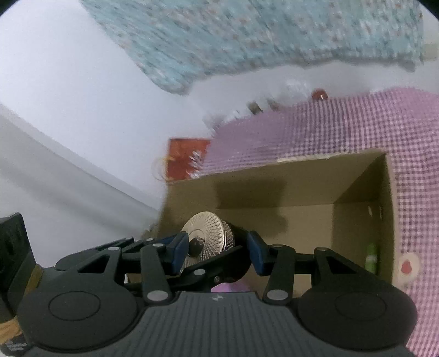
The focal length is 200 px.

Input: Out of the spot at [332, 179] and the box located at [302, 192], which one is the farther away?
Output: box located at [302, 192]
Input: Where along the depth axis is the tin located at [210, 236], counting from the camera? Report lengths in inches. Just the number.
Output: 5.1
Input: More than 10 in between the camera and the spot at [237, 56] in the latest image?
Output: Yes
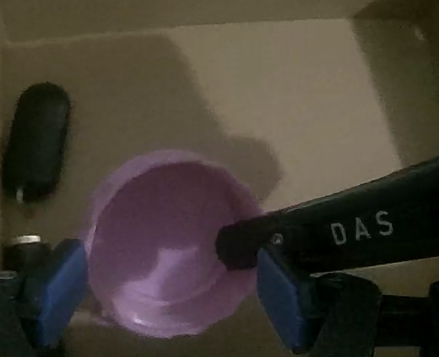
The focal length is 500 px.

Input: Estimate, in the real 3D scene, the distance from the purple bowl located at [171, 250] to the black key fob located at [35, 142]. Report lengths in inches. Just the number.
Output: 4.4
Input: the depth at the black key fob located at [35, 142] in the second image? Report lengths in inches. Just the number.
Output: 9.3
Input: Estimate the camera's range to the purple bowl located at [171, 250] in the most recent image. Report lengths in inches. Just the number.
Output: 6.5
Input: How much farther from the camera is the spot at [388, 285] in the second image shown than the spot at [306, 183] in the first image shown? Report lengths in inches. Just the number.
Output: 1.5
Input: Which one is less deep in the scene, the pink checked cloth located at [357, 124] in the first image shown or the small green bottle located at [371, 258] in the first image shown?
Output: small green bottle
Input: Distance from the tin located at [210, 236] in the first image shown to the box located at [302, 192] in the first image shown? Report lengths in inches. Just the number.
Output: 6.7
